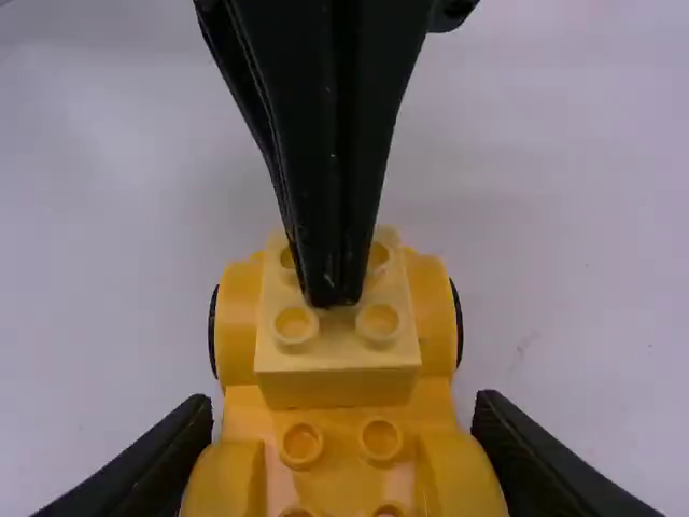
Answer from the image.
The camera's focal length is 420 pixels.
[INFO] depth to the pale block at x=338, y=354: 0.079 metres
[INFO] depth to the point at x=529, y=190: 0.170 metres
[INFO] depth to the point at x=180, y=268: 0.145 metres
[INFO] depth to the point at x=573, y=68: 0.237 metres
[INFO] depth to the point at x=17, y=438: 0.109 metres
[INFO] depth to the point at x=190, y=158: 0.184 metres
